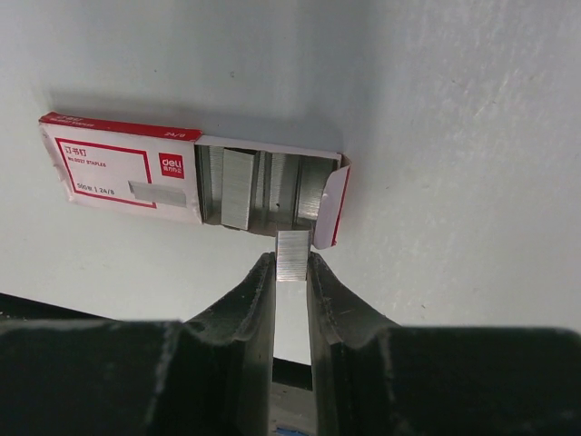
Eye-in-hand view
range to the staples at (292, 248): 13.2 cm
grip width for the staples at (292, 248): 1.2 cm
